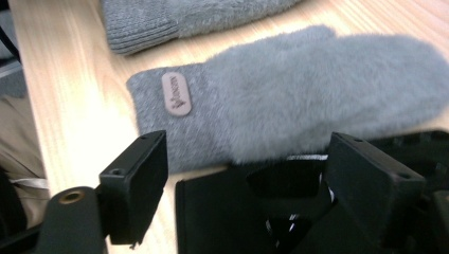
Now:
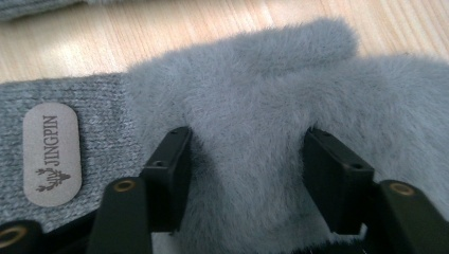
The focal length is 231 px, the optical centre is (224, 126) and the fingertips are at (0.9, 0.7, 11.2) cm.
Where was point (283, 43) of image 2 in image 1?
[292, 37]
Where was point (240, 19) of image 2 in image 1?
[262, 33]
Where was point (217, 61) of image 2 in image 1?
[257, 47]
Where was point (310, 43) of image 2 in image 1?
[308, 35]
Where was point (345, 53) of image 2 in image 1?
[329, 35]
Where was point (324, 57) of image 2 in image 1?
[318, 41]
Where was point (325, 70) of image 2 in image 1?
[321, 42]
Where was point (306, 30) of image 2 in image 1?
[304, 30]
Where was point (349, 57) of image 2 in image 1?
[333, 36]
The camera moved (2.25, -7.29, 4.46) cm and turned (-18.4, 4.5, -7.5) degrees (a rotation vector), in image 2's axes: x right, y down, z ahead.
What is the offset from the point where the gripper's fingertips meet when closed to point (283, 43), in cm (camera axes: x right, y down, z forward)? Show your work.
In image 1: (292, 37)
Lens distortion: small
With the camera's turn undone = (292, 37) rotated by (18.4, -4.5, 7.5) degrees = (302, -49)
Shift in y = -49 − 43 = -92 px
Pixels from centre = -49 − 126 = -175 px
Depth = (focal length × move down − pixels from centre × move ahead) ÷ shift = (231 × (-7.29) − (-175) × 4.46) ÷ (-92) = (-1683.99 − (-780.5)) ÷ (-92) = -903.49 ÷ (-92) = 9.8 cm
Right of the camera = (x − centre x) × depth ÷ focal length = (283 − 224) × 9.8 ÷ 231 = 2.5 cm
Down from the camera = (y − centre y) × depth ÷ focal length = (43 − 126) × 9.8 ÷ 231 = -3.5 cm
Offset = (right, down, depth) − fingertips = (2.5, -3.5, 9.8) − (0.9, 0.7, 11.2) = (1.6, -4.2, -1.4) cm
Would the fingertips close on that exact spot? no
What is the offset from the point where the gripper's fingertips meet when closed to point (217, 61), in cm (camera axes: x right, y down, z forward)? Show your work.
In image 1: (257, 47)
Lens distortion: small
With the camera's turn undone = (257, 47) rotated by (18.4, -4.5, 7.5) degrees = (260, -43)
Shift in y = -43 − 61 = -104 px
Pixels from centre = -43 − 126 = -169 px
Depth = (focal length × move down − pixels from centre × move ahead) ÷ shift = (231 × (-7.29) − (-169) × 4.46) ÷ (-104) = (-1683.99 − (-753.74)) ÷ (-104) = -930.25 ÷ (-104) = 8.9 cm
Right of the camera = (x − centre x) × depth ÷ focal length = (217 − 224) × 8.9 ÷ 231 = -0.3 cm
Down from the camera = (y − centre y) × depth ÷ focal length = (61 − 126) × 8.9 ÷ 231 = -2.5 cm
Offset = (right, down, depth) − fingertips = (-0.3, -2.5, 8.9) − (0.9, 0.7, 11.2) = (-1.2, -3.2, -2.3) cm
Would the fingertips close on that exact spot? no
